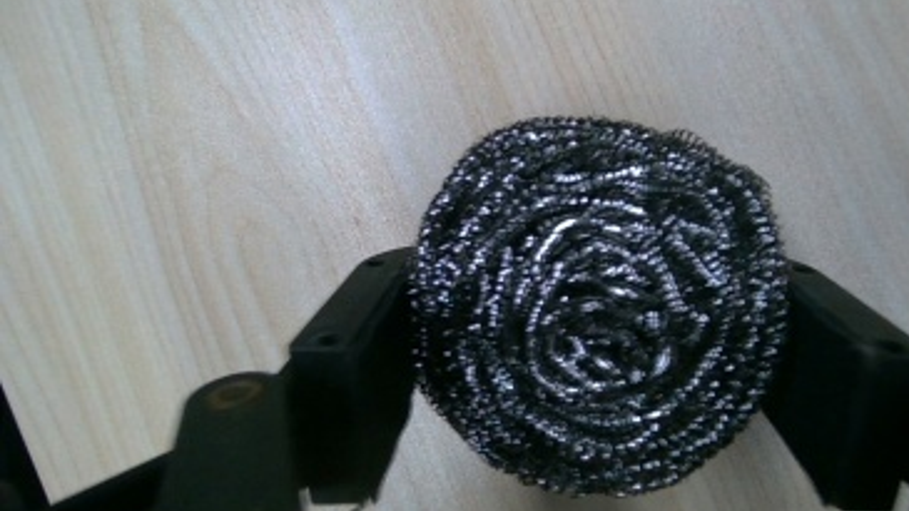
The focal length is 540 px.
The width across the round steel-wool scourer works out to 4.6cm.
